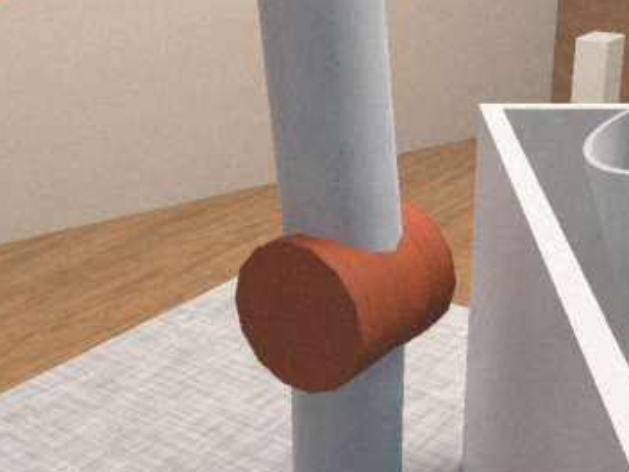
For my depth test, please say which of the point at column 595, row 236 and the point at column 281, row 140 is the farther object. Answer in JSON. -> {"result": "point at column 595, row 236"}
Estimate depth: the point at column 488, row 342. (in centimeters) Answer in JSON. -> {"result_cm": 53.0}
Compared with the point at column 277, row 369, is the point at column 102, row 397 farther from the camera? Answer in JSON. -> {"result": true}
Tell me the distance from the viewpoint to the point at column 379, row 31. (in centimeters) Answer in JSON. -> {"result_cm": 41.8}
